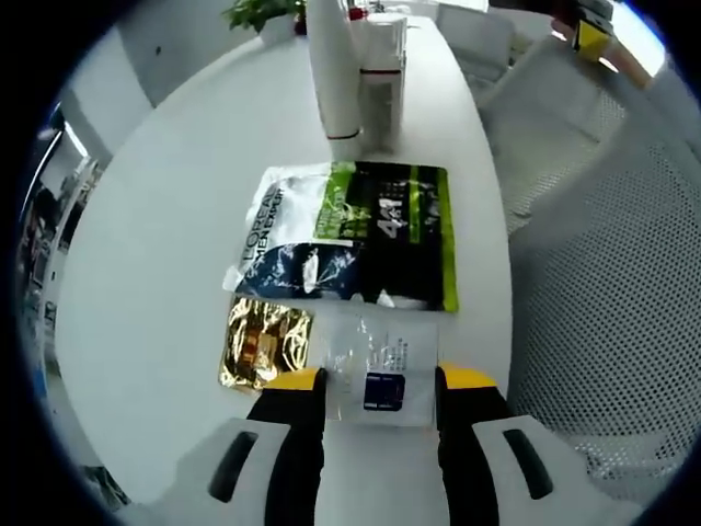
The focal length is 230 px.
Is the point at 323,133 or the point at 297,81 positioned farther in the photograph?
the point at 297,81

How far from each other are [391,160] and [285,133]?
12.7 centimetres

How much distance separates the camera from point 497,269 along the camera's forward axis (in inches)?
5.71

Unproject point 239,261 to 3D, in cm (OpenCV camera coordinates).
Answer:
(-9.9, -0.6, 15.2)

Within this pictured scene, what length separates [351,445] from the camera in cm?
10.8

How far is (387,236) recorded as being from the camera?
0.153 metres

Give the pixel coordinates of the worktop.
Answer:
[164,219]

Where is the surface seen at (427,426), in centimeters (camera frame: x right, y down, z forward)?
(3.2, 9.2, 11.1)

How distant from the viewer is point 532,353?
12.6cm

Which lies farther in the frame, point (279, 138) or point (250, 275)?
point (279, 138)

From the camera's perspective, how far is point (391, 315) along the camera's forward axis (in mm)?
135

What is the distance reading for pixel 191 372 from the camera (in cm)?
12.2

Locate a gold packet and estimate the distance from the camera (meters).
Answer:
(263, 342), 0.132 meters

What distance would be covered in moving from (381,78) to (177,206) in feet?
0.783

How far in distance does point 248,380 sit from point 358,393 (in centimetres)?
7.3

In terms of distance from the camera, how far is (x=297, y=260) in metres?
0.149

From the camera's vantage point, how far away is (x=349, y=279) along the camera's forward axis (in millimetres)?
143

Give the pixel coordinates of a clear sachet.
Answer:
[378,359]

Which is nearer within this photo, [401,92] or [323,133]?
[401,92]

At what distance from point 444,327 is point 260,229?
0.482 ft
